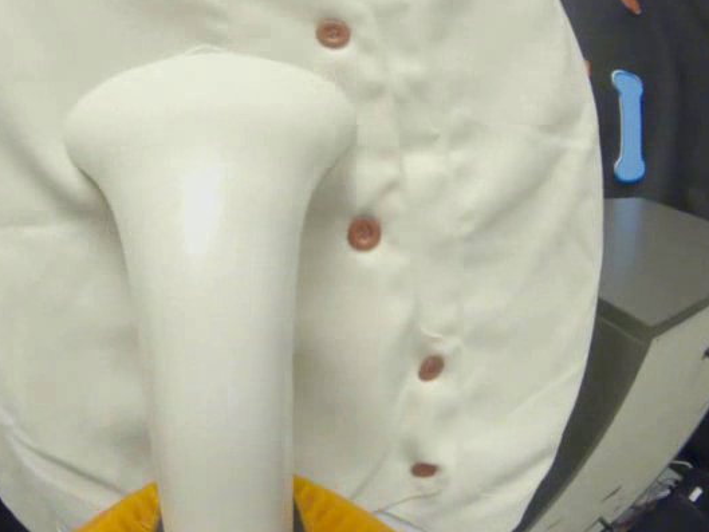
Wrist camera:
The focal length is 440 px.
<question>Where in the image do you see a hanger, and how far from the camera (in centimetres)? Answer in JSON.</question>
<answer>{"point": null, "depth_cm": null}</answer>
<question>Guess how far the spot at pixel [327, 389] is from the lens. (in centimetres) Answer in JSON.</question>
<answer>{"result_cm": 20.0}</answer>
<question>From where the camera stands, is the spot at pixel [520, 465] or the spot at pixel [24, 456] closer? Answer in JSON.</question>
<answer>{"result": "spot at pixel [24, 456]"}</answer>
